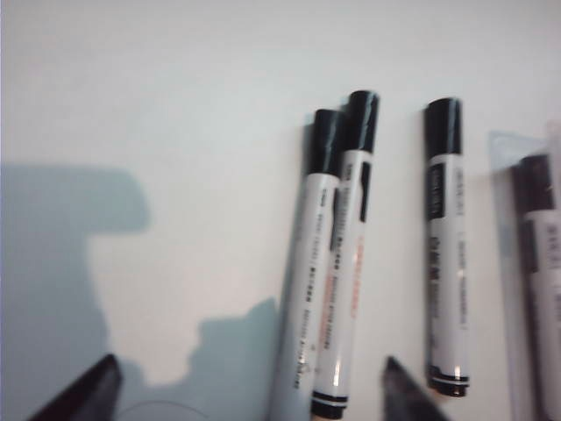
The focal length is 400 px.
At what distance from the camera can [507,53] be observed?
9.66 inches

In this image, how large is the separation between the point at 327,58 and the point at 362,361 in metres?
0.145

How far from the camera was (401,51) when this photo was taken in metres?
0.217

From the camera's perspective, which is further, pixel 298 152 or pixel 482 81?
pixel 482 81

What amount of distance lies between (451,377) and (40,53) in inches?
8.45

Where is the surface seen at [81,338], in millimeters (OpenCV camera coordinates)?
(-74, 45, 142)

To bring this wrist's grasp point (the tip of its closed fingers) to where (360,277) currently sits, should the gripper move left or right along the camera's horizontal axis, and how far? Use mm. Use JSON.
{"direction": "right", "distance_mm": 43}

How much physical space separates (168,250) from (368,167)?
0.094 m

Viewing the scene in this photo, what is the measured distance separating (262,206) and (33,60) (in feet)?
0.345

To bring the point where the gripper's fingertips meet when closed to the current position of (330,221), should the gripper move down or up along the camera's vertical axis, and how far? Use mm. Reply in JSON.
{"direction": "up", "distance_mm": 34}

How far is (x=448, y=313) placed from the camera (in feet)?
0.592

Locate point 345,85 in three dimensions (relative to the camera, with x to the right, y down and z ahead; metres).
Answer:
(0.029, -0.063, 0.200)

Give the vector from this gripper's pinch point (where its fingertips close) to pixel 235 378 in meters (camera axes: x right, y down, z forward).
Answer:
(-0.011, 0.028, 0.062)

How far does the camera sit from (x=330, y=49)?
0.659 ft

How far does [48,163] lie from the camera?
14.9 cm

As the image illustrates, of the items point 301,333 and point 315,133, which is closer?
point 301,333

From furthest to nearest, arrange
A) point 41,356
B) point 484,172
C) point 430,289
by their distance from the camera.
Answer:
point 484,172, point 430,289, point 41,356

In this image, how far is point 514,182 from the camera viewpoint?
8.83 inches

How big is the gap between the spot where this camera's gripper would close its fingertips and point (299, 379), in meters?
0.065

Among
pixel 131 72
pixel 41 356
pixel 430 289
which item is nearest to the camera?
pixel 41 356

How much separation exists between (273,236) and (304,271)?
21mm

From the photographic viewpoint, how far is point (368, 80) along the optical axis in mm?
206

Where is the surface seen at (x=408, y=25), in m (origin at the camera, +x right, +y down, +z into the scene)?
(0.067, -0.103, 0.222)

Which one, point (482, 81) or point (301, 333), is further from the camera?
point (482, 81)

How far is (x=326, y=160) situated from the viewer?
0.175m

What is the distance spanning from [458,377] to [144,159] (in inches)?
6.37

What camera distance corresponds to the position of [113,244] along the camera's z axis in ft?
0.496
